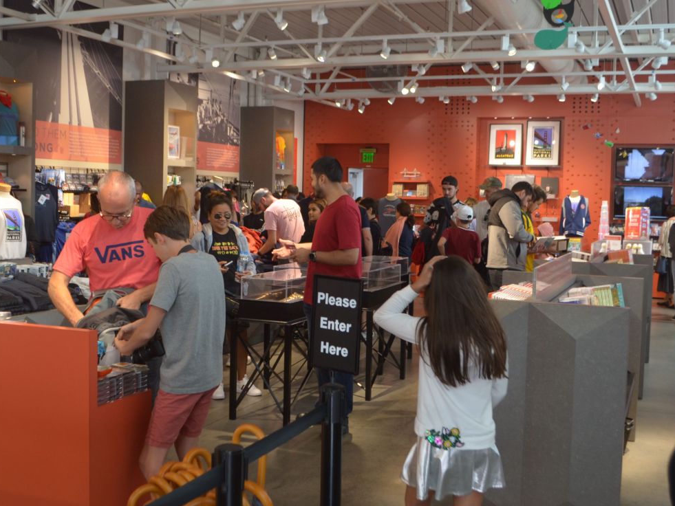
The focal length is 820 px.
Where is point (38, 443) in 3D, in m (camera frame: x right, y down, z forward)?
(-1.22, 0.78, 3.35)

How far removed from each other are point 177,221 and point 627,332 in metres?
2.08

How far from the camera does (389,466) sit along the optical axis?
192 inches

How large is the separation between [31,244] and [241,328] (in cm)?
515

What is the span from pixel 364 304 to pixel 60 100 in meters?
6.88

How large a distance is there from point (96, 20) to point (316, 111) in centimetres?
1083

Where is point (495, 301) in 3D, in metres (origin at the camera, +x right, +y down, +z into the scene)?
(0.77, 0.24, 4.03)

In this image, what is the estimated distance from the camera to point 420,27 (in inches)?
527

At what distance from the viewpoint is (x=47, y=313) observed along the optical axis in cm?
488

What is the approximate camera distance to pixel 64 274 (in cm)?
404

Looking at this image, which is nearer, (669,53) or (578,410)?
(578,410)

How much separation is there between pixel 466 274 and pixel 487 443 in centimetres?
62

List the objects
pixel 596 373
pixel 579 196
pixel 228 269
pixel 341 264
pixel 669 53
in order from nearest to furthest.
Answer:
1. pixel 596 373
2. pixel 341 264
3. pixel 228 269
4. pixel 669 53
5. pixel 579 196

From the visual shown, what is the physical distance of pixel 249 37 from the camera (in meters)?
14.1

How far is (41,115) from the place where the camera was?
10.8 meters

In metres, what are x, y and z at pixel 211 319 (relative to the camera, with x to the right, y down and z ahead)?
(-0.54, 0.29, 3.53)

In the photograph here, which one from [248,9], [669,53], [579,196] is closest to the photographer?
[248,9]

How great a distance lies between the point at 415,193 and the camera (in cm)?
1847

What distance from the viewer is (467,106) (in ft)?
59.4

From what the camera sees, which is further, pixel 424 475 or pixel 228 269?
pixel 228 269

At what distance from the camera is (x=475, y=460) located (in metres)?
2.91

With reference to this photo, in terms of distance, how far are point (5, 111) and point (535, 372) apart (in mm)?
8109

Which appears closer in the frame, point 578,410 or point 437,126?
point 578,410
